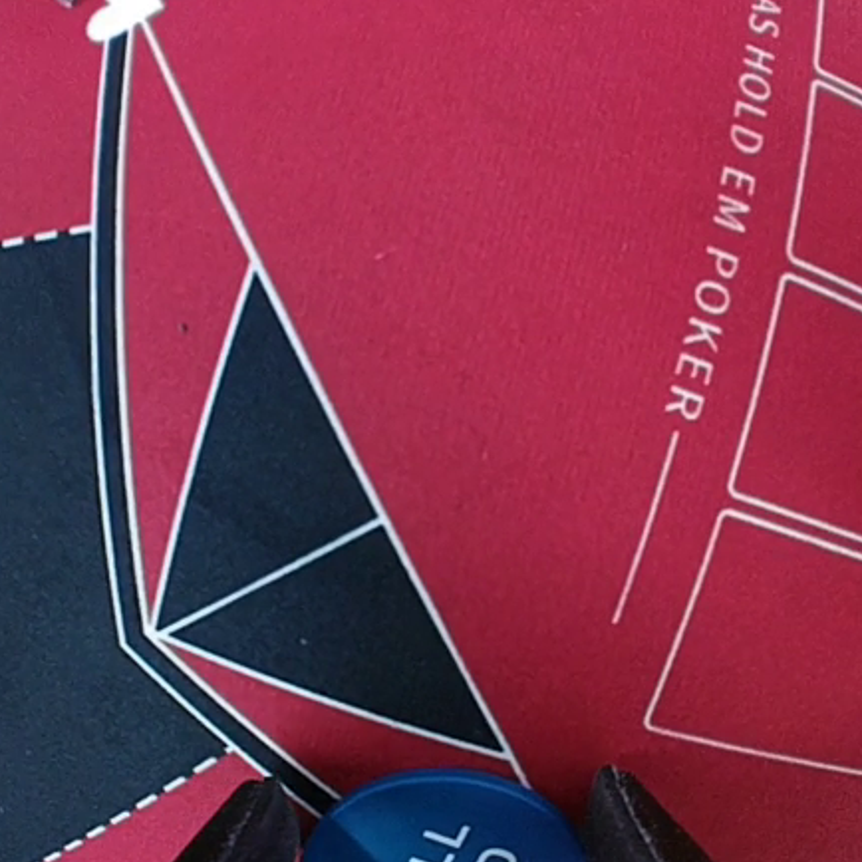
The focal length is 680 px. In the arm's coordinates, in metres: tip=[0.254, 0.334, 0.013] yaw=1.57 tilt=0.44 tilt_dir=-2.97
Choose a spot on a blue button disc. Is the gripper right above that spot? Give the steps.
Blue button disc: pixel (430, 855)
Going straight down, the gripper lands at: (435, 809)
Error right in the picture: about -0.001 m
Error up in the picture: about -0.007 m
Picture right, in the arm's axes = (cos(yaw), sin(yaw)) = (cos(1.57), sin(1.57)) = (0.001, 1.000)
Picture up, in the arm's axes = (-sin(yaw), cos(yaw)) = (-1.000, 0.001)
Move = error right * picture right + error up * picture up = -0.001 * (0.001, 1.000) + (-0.007) * (-1.000, 0.001) = (0.007, -0.001) m
New position = tip + move = (0.254, 0.334) + (0.007, -0.001) = (0.261, 0.333) m
Distance to move = sqrt(0.007^2 + (-0.001)^2) = 0.007 m
Lined up (within 0.02 m)? 0.007 < 0.02, so yes
